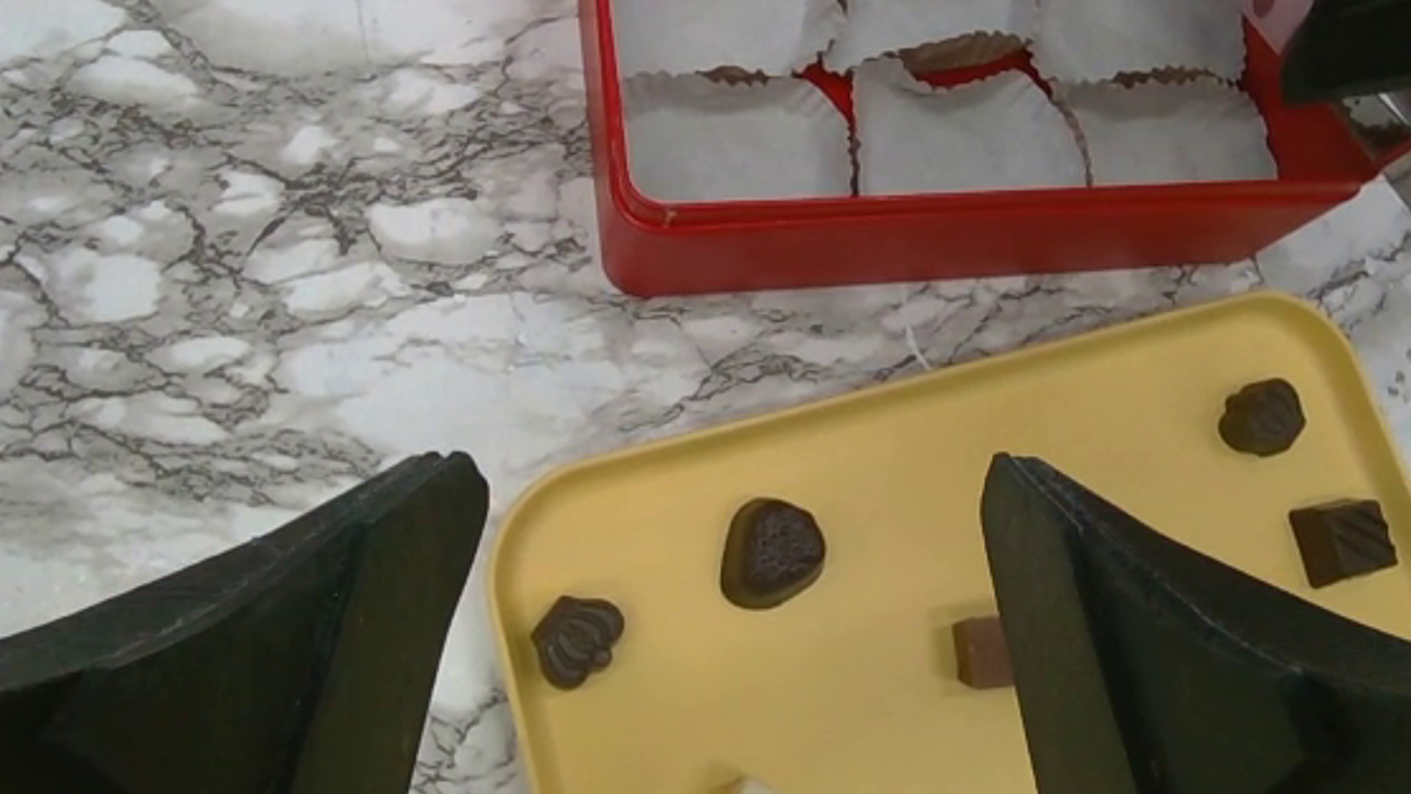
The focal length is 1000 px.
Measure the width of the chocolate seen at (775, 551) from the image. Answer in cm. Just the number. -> 2.8
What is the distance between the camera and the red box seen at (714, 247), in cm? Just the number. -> 28.4
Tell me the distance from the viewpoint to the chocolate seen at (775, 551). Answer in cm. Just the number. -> 28.9
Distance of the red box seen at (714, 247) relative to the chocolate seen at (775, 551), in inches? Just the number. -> 3.5
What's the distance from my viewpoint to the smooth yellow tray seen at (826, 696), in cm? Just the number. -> 29.5
